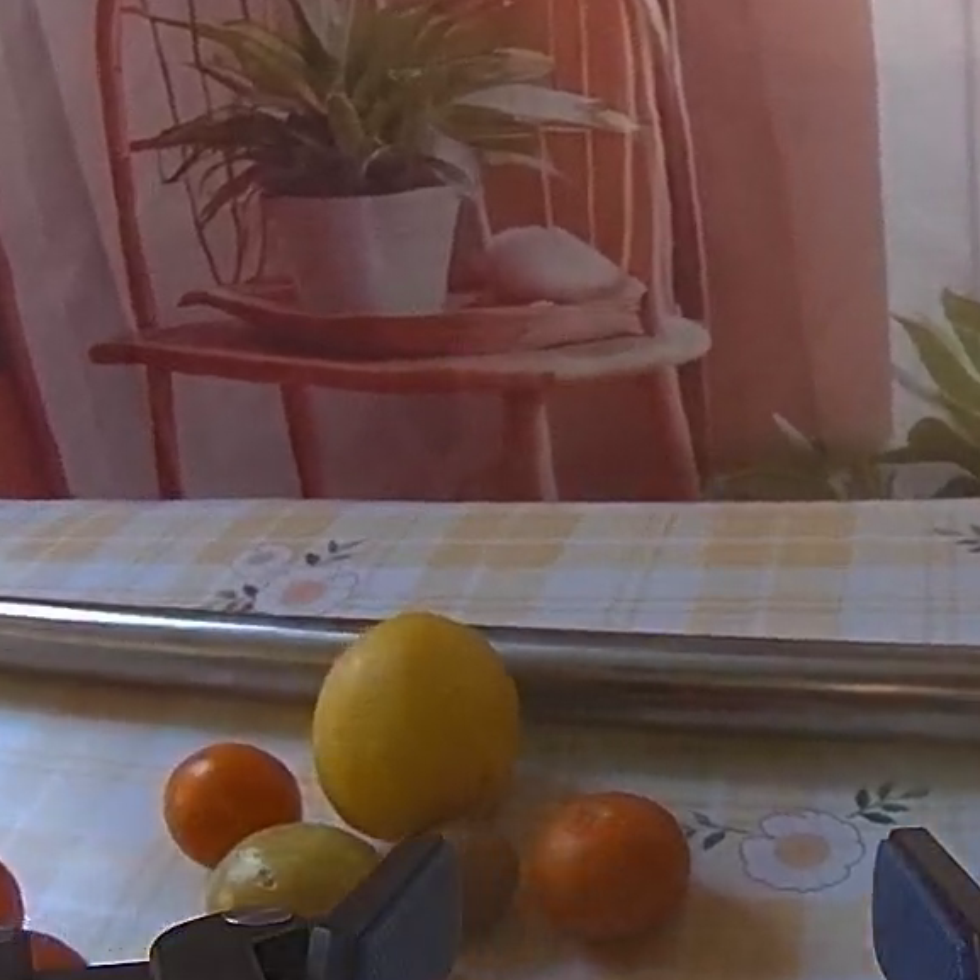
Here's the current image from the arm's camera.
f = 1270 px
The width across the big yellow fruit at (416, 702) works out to 6 cm.
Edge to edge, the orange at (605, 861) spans 4 cm.
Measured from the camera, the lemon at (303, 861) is 27 cm away.
